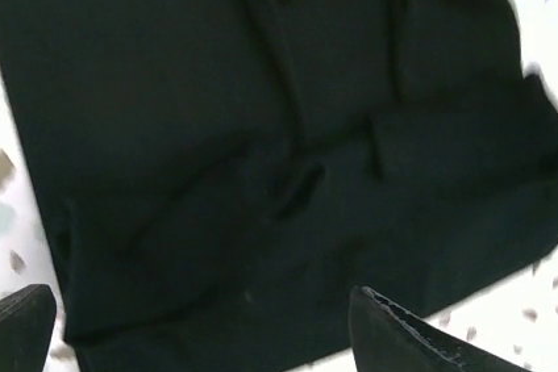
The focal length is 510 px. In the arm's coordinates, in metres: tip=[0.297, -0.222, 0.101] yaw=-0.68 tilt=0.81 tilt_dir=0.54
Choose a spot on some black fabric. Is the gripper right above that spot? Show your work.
Black fabric: pixel (277, 109)
Where the gripper would land: (144, 251)
Error right in the image ≈ 0.063 m
Error up in the image ≈ 0.064 m
Image right, in the arm's axes = (cos(yaw), sin(yaw)) = (cos(-0.68), sin(-0.68)) = (0.778, -0.629)
Image up, in the arm's axes = (-sin(yaw), cos(yaw)) = (0.629, 0.778)
Move = error right × image right + error up × image up = 0.063 × (0.778, -0.629) + 0.064 × (0.629, 0.778) = (0.089, 0.010) m
New position = tip + move = (0.297, -0.222) + (0.089, 0.010) = (0.386, -0.212) m
Distance to move = √(0.089² + 0.010²) = 0.090 m
Lined up (within 0.02 m)? 0.090 ≥ 0.02, so no
